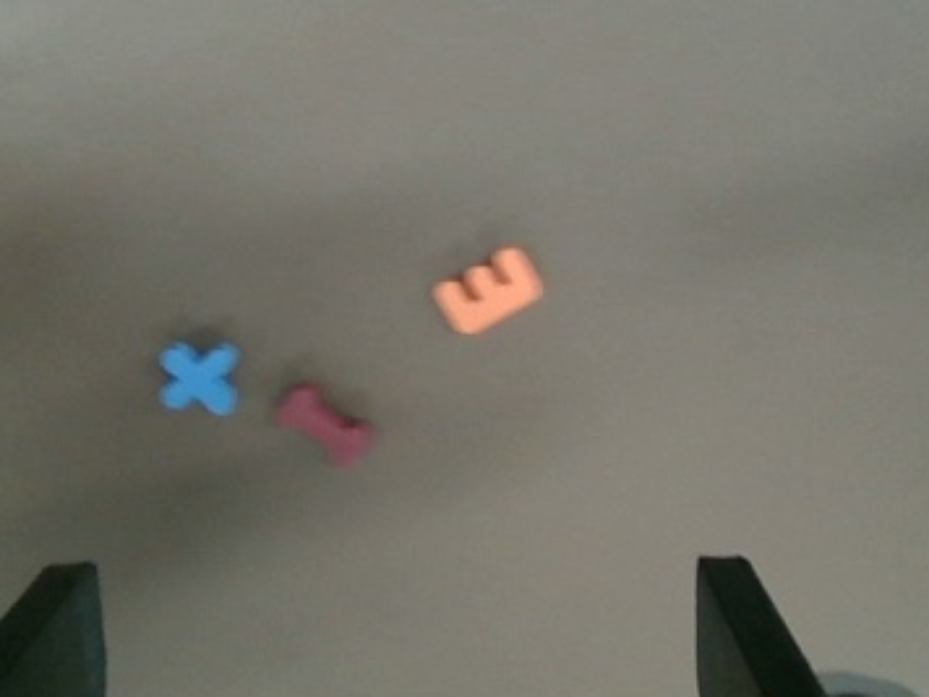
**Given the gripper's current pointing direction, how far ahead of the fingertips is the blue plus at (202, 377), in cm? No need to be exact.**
About 19 cm.

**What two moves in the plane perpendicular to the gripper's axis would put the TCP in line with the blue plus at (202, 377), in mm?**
It's 79 mm left and 20 mm down in the gripper's frame.

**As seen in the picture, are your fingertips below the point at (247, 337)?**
Yes.

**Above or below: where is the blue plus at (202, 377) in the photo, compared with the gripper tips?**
The blue plus at (202, 377) appears above the gripper tips in the photo.

